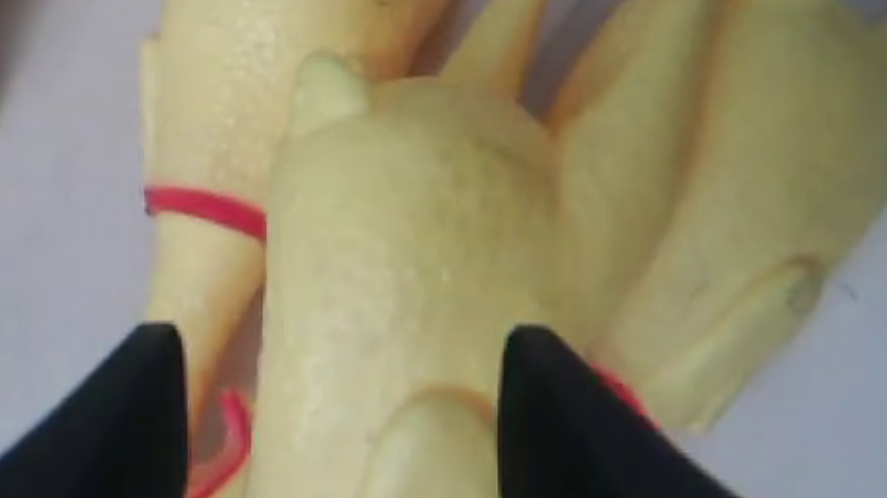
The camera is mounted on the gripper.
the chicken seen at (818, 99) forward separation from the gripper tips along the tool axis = 12.4 centimeters.
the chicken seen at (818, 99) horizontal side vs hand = Right.
